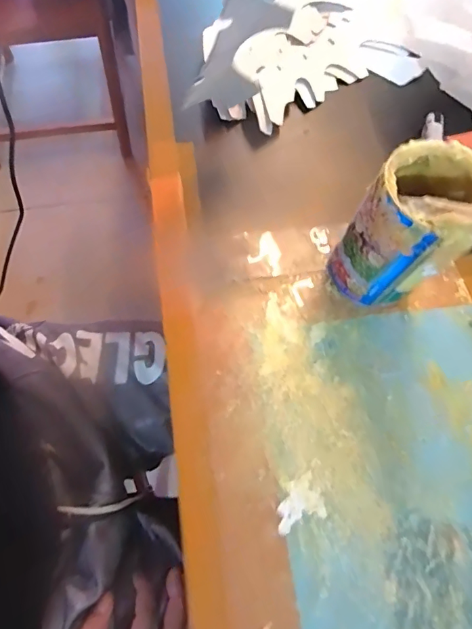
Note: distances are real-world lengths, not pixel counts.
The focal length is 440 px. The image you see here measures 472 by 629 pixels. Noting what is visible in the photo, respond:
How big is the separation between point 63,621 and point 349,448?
299 millimetres

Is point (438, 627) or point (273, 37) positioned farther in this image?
point (273, 37)

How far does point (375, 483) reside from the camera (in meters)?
0.333

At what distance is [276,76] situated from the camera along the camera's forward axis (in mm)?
423

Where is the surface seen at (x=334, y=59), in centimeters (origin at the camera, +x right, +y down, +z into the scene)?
(10.6, -28.0, 45.0)

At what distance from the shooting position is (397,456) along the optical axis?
0.340 m

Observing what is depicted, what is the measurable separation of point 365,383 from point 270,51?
33.5 centimetres

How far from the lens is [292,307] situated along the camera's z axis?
1.196 feet

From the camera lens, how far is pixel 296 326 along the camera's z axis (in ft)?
1.186

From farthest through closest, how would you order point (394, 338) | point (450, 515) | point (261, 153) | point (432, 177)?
point (261, 153), point (394, 338), point (450, 515), point (432, 177)

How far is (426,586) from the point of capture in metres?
0.321

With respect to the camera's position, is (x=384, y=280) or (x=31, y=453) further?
(x=31, y=453)

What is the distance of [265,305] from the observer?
36.4 cm

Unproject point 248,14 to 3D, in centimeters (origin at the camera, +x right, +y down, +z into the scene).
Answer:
(0.8, -19.0, 24.8)

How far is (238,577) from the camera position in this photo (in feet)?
1.024

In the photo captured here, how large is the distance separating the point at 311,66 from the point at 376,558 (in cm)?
42.4

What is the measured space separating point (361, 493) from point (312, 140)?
0.302 meters

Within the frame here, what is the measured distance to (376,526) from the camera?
325 millimetres

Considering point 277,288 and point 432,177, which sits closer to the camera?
point 432,177

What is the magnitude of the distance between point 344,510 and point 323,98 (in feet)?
1.200

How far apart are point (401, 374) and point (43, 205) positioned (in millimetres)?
1103

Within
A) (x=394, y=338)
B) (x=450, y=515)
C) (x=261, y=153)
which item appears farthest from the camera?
(x=261, y=153)

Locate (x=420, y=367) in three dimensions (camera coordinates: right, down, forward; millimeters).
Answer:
(131, 29, 363)
